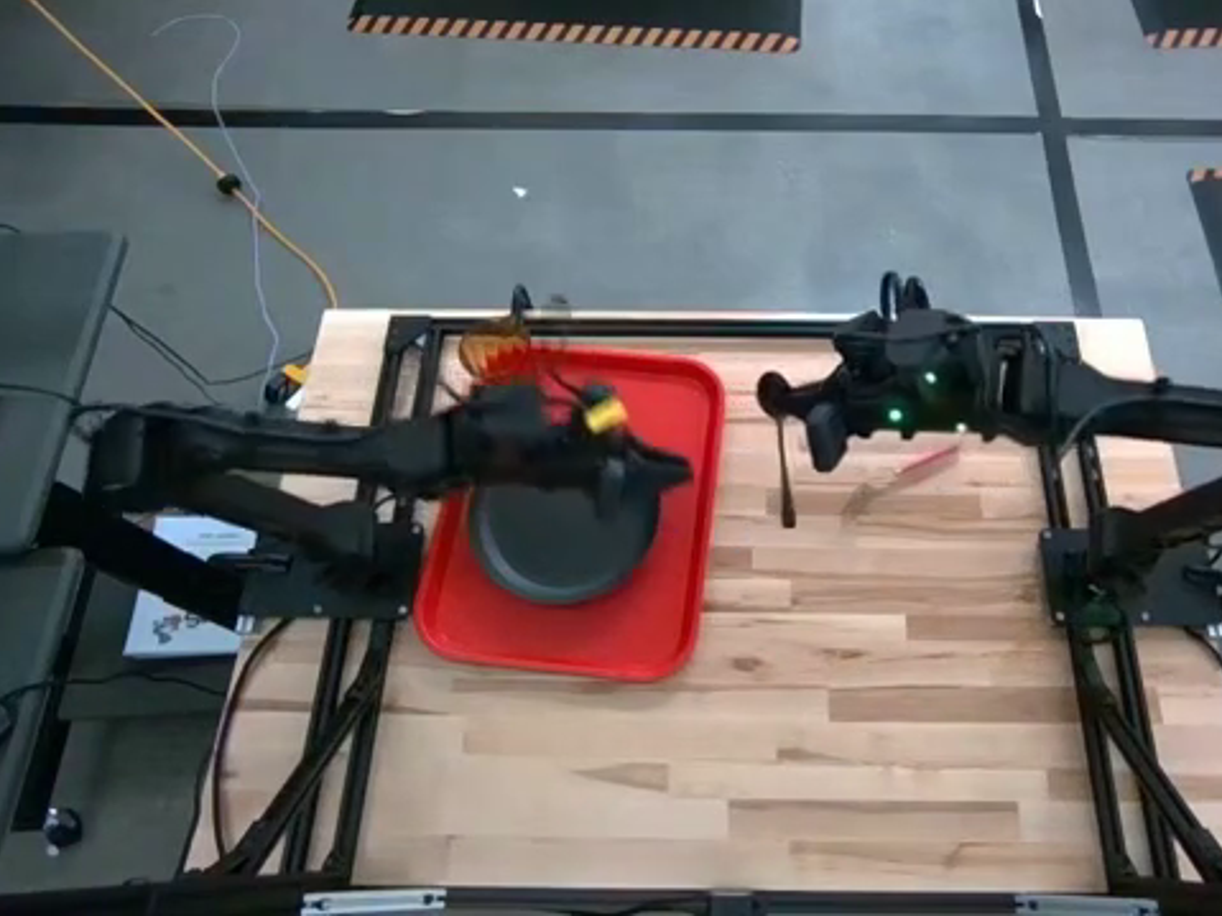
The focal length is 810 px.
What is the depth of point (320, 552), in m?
0.887
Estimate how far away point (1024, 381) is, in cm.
68.4
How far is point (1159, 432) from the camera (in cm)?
67.2
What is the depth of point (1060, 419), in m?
0.668
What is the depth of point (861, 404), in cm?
75.4
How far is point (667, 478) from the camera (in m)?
0.808
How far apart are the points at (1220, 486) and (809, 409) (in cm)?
41.1
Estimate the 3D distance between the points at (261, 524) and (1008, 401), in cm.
72.6
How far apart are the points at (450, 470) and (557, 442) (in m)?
0.102
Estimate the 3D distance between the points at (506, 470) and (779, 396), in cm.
27.7
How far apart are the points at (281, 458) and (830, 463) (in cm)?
47.6
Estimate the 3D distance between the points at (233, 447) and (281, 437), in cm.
3.8
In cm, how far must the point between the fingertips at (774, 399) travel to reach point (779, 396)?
1.3
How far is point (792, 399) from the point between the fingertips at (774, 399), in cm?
2.9
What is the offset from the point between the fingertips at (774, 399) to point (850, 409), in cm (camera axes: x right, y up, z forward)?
6.6, -1.4, -7.0
